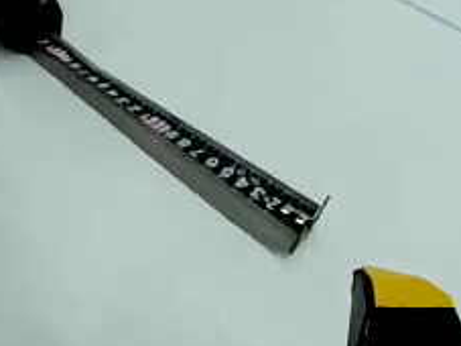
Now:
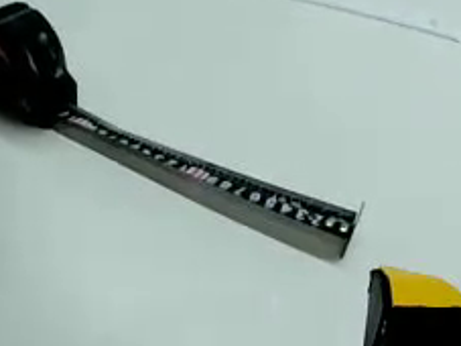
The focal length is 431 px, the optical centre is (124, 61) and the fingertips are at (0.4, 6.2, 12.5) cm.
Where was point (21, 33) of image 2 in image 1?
out of view
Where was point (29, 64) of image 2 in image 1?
out of view
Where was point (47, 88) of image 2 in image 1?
[30, 13]
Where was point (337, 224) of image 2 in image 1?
[294, 214]
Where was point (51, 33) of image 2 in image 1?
out of view
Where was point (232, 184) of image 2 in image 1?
[191, 143]
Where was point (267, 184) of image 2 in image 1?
[229, 151]
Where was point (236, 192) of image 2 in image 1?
[193, 153]
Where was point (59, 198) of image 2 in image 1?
[21, 128]
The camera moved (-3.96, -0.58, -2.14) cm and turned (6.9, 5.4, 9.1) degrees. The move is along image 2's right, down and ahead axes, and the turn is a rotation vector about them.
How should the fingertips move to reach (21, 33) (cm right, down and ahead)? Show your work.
Same point in image 1: out of view, so can't triangulate
Depth ≈ 30.7 cm
Right of the camera ≈ -7.5 cm
Down from the camera ≈ -2.0 cm
From the fingertips = (right, down, depth) - fingertips = (-7.5, -2.0, 30.7) - (0.4, 6.2, 12.5) = (-7.9, -8.2, 18.2) cm
Would closing now pinch that exact spot? no
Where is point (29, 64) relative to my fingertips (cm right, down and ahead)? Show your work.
Same point in image 1: out of view, so can't triangulate
Depth ≈ 30.7 cm
Right of the camera = (x - centre x) * depth / focal length = (29 - 124) * 30.7 / 431 = -6.8 cm
Down from the camera = (y - centre y) * depth / focal length = (64 - 61) * 30.7 / 431 = 0.2 cm
From the fingertips = (right, down, depth) - fingertips = (-6.8, 0.2, 30.7) - (0.4, 6.2, 12.5) = (-7.2, -6.0, 18.2) cm
Would closing now pinch that exact spot? no
